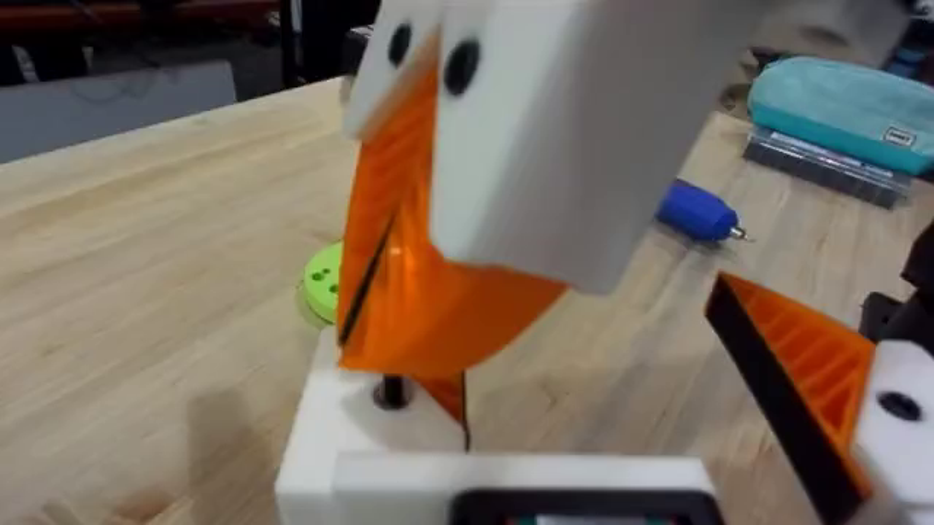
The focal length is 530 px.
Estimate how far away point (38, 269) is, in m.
0.390
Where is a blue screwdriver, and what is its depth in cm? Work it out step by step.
Location: (695, 212)
Endpoints: (697, 240), (719, 197)
Apparent size = sqrt((719 - 697)^2 + (240 - 197)^2) = 48 px
Physical size: about 4.6 cm
Distance from the camera = focal length * physical size / apparent size = 530 * 4.6 / 48 = 50.8 cm
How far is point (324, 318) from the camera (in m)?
0.383
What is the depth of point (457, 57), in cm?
10.4
